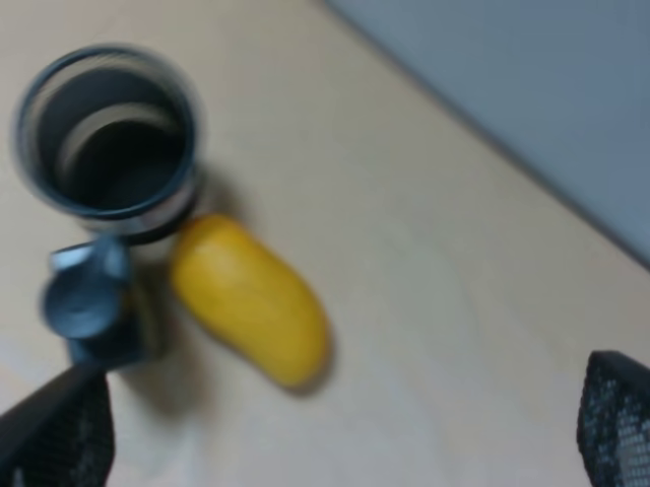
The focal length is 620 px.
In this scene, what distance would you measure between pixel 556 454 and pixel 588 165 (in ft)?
0.662

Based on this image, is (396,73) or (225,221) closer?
(225,221)

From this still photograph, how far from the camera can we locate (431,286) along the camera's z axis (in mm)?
426

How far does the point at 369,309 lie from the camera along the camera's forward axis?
0.416 meters

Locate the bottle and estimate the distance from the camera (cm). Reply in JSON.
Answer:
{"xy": [92, 304], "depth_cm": 27.6}

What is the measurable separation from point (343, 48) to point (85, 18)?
6.84 inches

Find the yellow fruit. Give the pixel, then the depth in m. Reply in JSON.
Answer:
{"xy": [249, 300], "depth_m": 0.346}

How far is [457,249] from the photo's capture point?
43.3 cm

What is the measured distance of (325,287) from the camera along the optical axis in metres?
0.414

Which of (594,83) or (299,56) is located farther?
(299,56)

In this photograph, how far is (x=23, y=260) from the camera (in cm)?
38.4

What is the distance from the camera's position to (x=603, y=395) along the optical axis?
103 mm

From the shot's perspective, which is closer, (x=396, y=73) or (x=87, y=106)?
(x=87, y=106)

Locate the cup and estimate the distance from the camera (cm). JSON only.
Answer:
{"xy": [107, 132], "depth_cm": 37.0}

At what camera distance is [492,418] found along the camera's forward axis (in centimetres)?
42.1

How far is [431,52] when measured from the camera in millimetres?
447

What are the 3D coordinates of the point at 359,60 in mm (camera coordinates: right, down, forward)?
(22, -130, 439)

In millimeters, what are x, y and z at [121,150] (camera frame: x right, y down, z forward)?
(-128, -58, 387)

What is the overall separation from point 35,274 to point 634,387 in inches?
14.48

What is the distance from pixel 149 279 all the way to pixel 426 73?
0.248 m
